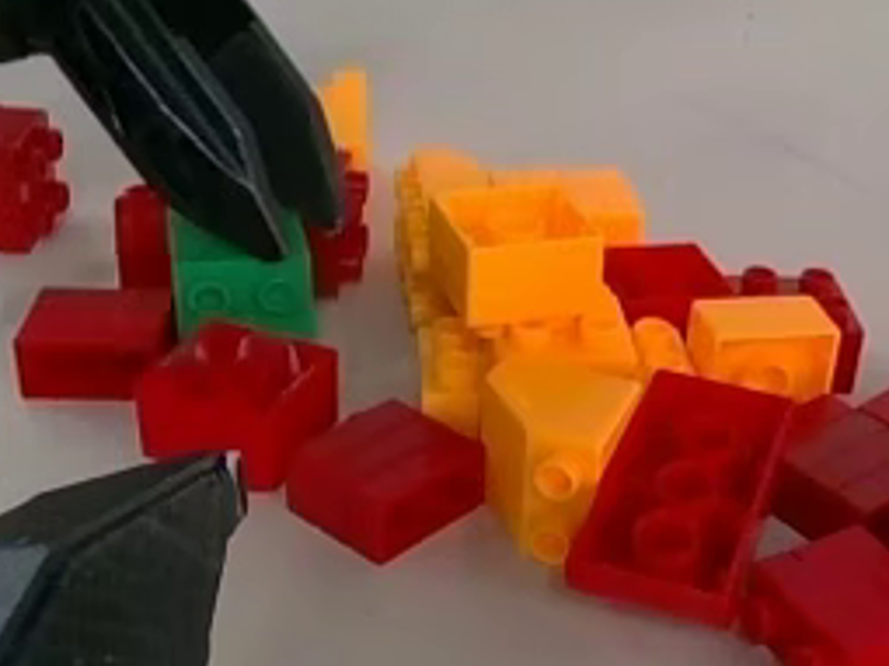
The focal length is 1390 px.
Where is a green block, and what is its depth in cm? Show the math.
Location: (242, 277)
Edge pixels: (172, 273), (312, 273)
Span in pixels = 312 - 172 = 140 px
Physical span ≈ 3.1 cm
Depth = focal length · physical span / span in pixels = 1390 · 3.1 / 140 = 30.8 cm
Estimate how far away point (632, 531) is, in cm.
27.1
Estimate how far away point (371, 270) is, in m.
0.384
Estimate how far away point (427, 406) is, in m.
0.301
